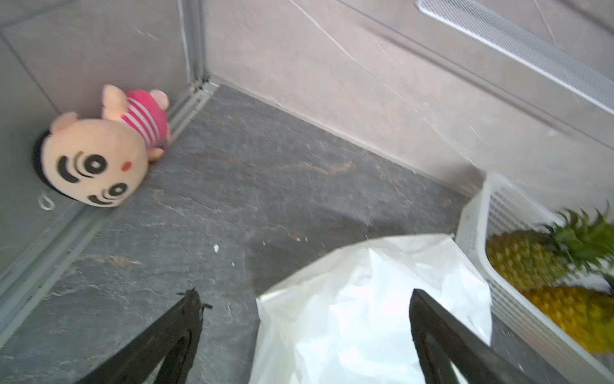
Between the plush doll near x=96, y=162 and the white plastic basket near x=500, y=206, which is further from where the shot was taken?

The white plastic basket

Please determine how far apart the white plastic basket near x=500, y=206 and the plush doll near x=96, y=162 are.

74.7 cm

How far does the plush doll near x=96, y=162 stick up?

9.7 cm

